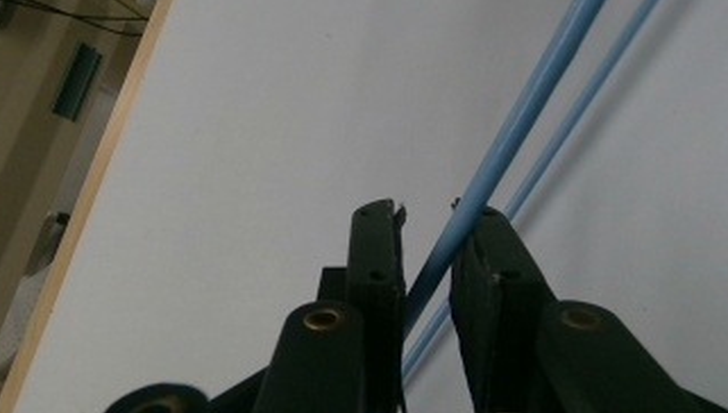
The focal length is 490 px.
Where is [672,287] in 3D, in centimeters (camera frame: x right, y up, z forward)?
(8.6, -2.2, 13.4)

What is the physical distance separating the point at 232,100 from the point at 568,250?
0.231m

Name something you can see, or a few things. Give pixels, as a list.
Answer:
- blue hanger (529, 112)

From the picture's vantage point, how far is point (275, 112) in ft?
0.917

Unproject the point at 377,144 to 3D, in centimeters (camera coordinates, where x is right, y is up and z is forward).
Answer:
(0.6, 2.8, 22.2)

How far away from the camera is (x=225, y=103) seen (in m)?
0.317

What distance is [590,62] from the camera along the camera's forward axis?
17.2cm

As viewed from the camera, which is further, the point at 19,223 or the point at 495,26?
the point at 19,223

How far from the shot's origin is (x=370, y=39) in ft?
0.818

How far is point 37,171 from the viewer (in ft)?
4.118

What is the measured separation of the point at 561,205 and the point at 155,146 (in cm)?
29.5

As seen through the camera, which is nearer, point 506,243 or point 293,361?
point 293,361

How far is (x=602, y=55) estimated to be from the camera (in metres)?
0.170

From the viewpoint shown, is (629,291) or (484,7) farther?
(484,7)

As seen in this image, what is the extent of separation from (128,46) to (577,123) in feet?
5.159

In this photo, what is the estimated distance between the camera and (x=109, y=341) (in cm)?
30.9

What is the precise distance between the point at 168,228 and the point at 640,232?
0.263 m

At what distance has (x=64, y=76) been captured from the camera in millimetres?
1322
